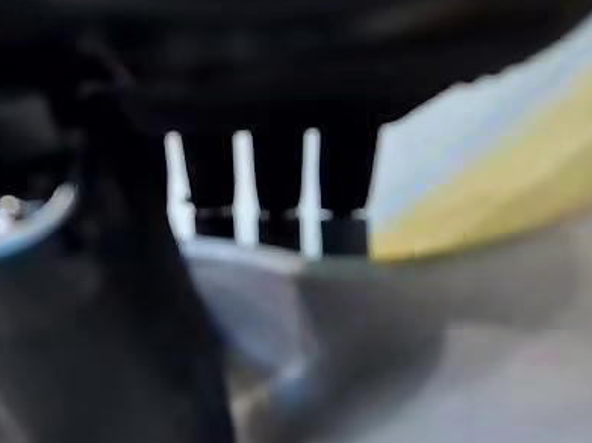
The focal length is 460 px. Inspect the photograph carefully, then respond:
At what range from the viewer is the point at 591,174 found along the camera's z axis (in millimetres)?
172

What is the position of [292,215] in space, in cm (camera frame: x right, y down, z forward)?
(-0.1, -0.2, 12.8)

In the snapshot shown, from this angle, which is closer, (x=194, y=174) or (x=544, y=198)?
(x=194, y=174)

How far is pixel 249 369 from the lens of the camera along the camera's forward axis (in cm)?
10.8

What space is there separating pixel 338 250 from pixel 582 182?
104mm

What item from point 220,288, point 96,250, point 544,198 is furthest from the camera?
point 544,198

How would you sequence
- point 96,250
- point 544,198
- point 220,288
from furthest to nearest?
point 544,198 → point 220,288 → point 96,250

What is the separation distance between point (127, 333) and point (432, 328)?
0.234 feet

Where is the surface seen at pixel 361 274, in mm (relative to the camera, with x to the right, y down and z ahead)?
(14, 12, 101)

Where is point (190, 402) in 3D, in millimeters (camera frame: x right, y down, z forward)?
(-16, 28, 69)

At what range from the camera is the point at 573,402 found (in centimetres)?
9.5

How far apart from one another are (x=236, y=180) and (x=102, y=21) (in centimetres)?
9.1

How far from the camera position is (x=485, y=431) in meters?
0.093

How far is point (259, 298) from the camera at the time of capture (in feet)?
0.322

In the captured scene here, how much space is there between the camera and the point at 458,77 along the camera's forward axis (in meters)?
0.062

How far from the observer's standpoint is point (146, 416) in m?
0.065

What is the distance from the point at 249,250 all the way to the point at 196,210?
0.145ft

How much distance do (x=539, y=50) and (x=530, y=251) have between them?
2.18 inches

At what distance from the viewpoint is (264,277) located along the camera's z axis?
0.312 feet

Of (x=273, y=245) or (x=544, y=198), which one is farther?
(x=544, y=198)

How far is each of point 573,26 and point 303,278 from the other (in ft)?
0.205

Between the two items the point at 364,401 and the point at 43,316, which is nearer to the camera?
the point at 43,316

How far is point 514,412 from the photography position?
95 mm
